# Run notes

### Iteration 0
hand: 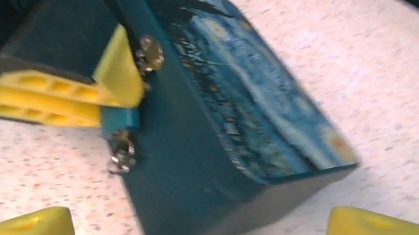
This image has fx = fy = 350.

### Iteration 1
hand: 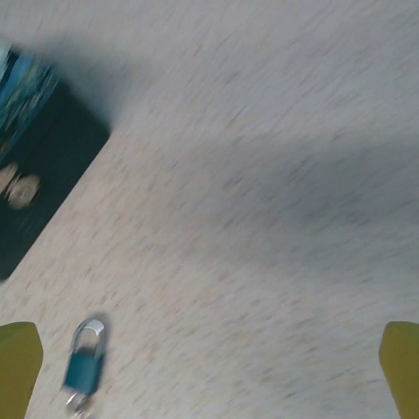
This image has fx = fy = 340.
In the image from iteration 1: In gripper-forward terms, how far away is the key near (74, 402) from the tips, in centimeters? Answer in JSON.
{"answer_cm": 8.7}
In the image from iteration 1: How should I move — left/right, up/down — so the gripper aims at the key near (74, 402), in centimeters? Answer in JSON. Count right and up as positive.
{"right_cm": -9.4, "up_cm": -15.4}
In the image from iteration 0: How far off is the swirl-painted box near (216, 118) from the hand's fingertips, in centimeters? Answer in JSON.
{"answer_cm": 7.0}
